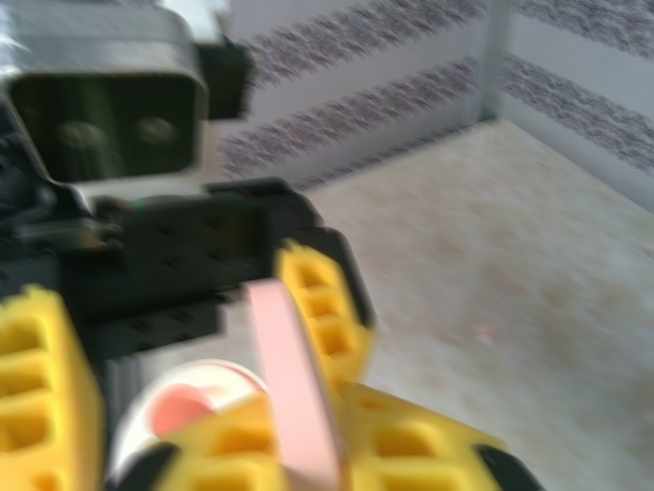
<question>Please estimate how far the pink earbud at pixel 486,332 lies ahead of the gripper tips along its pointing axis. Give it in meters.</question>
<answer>0.307</answer>
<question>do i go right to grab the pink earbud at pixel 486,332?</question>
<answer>yes</answer>
